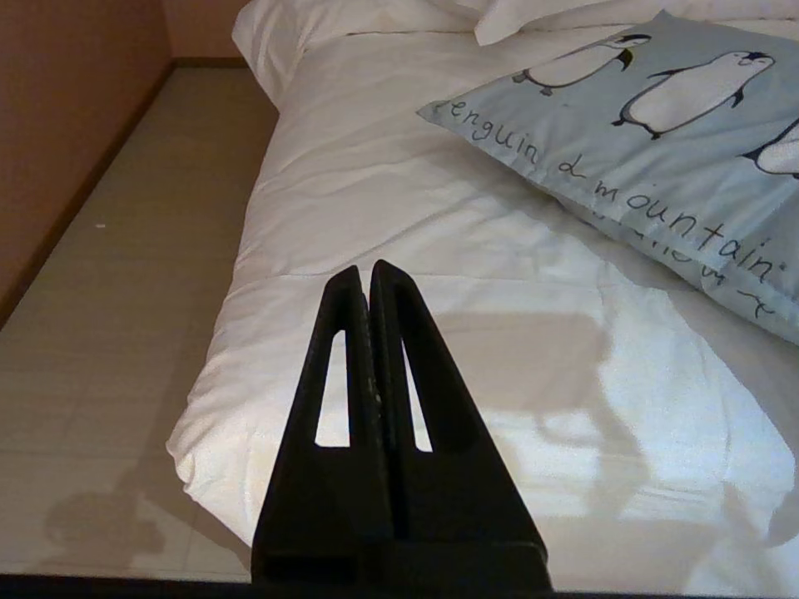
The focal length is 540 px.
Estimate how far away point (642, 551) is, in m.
0.389
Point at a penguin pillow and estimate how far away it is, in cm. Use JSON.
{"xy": [674, 127], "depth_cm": 46.3}
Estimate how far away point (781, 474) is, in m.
0.390
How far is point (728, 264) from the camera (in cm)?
42.1
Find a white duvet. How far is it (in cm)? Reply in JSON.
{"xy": [667, 418], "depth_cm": 41.1}
